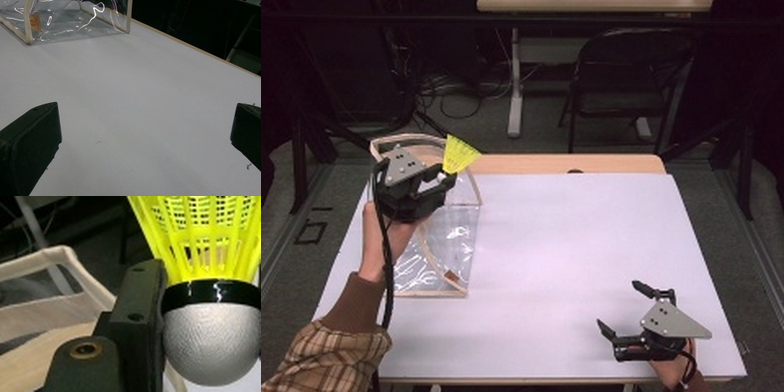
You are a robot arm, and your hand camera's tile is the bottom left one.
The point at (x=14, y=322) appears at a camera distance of 27 cm.
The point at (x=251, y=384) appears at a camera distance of 35 cm.
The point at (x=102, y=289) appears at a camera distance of 19 cm.
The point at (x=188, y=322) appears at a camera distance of 9 cm.
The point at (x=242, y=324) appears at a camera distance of 9 cm.
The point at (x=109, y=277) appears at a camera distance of 157 cm.
